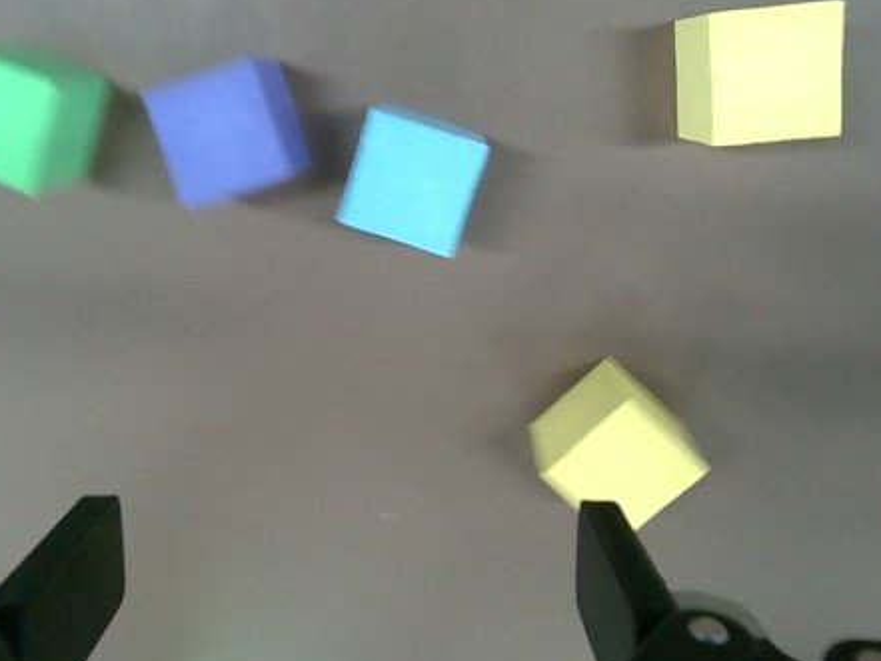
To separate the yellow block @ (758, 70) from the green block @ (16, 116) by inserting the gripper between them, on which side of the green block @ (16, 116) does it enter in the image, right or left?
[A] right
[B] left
A
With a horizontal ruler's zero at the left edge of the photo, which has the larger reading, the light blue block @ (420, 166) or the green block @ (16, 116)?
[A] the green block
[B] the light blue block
B
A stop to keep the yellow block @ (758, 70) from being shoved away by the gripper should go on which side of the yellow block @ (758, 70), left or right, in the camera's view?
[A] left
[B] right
B
